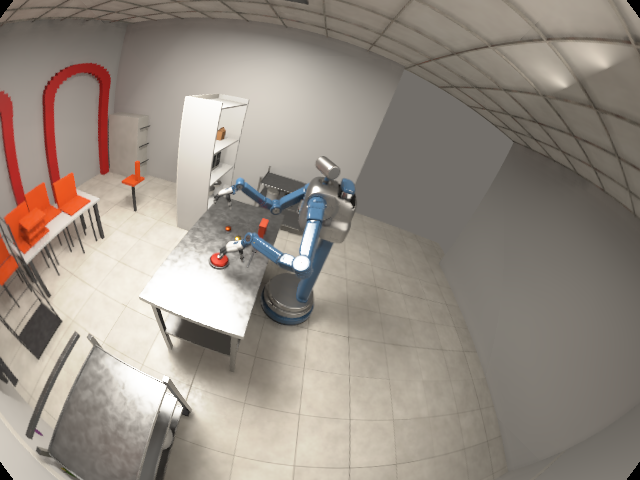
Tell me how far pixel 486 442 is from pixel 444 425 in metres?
0.837

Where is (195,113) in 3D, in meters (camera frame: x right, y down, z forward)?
(-1.404, -1.426, 2.121)

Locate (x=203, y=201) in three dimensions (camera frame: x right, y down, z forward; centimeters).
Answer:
(-151.5, -50.1, 276.9)

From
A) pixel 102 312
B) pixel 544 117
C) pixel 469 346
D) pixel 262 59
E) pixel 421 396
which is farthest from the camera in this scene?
pixel 469 346

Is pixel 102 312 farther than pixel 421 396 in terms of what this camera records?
No

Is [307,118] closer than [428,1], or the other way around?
[428,1]

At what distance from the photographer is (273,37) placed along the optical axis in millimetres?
2486

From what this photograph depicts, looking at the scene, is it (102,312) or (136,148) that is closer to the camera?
(102,312)

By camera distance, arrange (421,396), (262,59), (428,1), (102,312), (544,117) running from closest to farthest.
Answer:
(428,1) → (544,117) → (102,312) → (421,396) → (262,59)

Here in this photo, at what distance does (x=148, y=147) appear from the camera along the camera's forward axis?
3.458m

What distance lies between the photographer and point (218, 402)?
1.544 metres

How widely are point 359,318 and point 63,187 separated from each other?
415.7 cm

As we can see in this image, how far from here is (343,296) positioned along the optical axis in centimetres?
310.9

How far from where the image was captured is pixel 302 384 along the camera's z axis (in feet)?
6.427

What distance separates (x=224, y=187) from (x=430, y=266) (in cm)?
425.4

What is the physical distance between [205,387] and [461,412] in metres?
2.947

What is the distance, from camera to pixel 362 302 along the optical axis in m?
3.129

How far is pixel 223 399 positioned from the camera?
1584 millimetres

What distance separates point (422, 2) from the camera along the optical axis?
0.810m

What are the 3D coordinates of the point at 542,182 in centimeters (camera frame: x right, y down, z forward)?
(348.2, -90.0, 241.6)

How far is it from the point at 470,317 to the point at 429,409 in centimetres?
203.3

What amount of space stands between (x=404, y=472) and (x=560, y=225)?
11.691 ft

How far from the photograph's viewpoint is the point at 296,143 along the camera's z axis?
3468 mm
